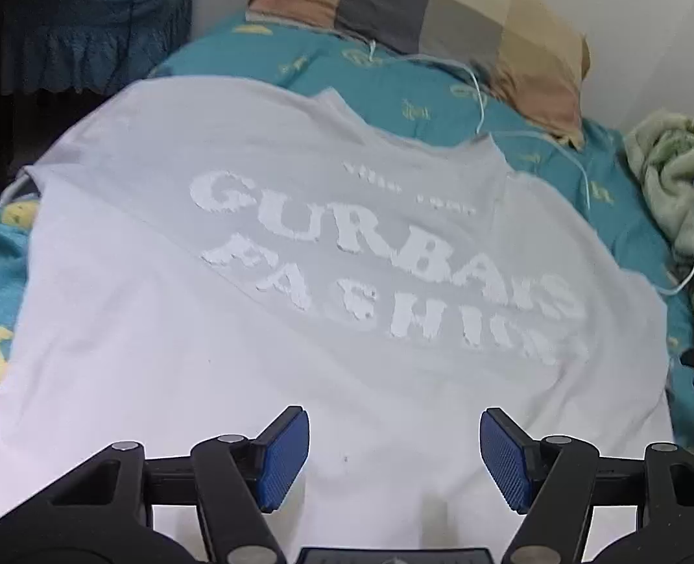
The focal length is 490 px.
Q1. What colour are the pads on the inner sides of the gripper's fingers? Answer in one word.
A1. Blue

Q2. How far from the camera would you say the white t-shirt seen at (274,304) is? Roughly is fine.
A2. 12 inches.

Q3. If you stretched a string from the white t-shirt seen at (274,304) straight to the spot at (634,489), how long would it be? Roughly is fine.
A3. 10 inches.

Q4. Identify the one closer to the camera: the spot at (254,355) or the spot at (634,489).
A4. The spot at (634,489).

Q5. Am I right that the spot at (129,430) is closer to the camera than the spot at (350,76), or not?
A5. Yes.

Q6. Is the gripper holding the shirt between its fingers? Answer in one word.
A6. No

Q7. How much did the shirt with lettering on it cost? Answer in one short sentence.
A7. The photo doesn't show what the shirt cost, so I can't tell.

